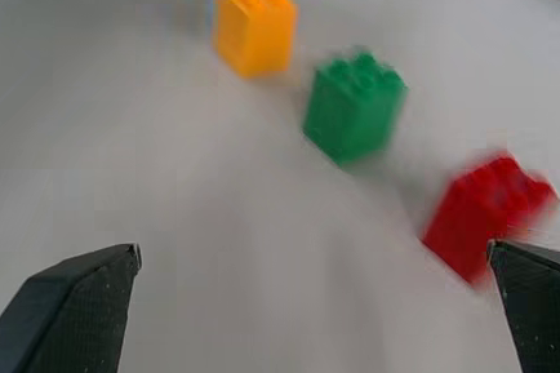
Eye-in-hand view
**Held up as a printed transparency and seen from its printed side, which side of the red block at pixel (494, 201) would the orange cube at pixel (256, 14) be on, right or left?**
left

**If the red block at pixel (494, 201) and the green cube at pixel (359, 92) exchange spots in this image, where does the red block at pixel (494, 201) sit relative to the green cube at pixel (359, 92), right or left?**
left

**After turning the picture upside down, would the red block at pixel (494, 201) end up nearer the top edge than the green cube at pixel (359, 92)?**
yes

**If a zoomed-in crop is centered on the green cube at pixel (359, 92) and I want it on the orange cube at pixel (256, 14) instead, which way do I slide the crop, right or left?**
left

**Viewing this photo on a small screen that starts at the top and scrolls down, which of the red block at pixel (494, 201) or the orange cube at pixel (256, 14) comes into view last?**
the red block

